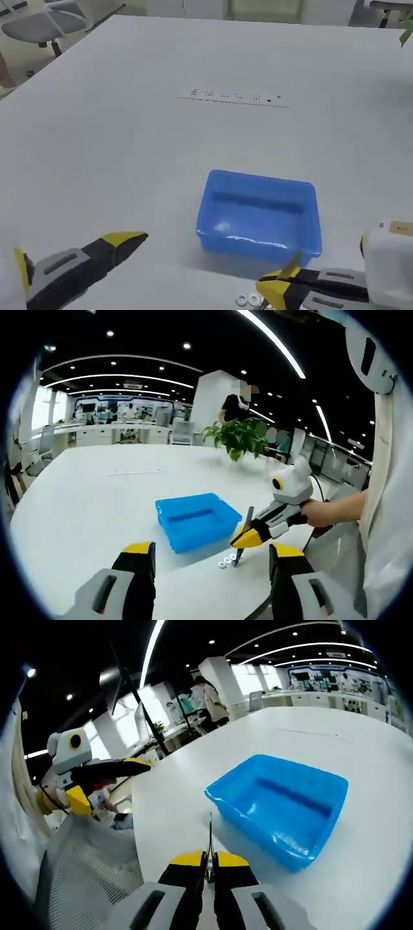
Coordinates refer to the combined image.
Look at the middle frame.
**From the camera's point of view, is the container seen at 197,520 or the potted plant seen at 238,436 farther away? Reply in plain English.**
Checking the potted plant seen at 238,436 against the container seen at 197,520, the farther from the camera turns out to be the potted plant.

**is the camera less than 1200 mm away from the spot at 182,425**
no

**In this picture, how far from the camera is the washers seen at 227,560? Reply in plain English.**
From the viewpoint of this photo, the washers seen at 227,560 are 238 mm away.

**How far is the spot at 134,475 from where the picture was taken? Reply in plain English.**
The camera depth at the spot at 134,475 is 476 mm.

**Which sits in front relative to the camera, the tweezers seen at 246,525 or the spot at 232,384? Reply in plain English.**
Out of the tweezers seen at 246,525 and the spot at 232,384, closest to the camera is the tweezers seen at 246,525.

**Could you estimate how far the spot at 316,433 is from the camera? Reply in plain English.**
The spot at 316,433 appears at a camera distance of 4026 mm.

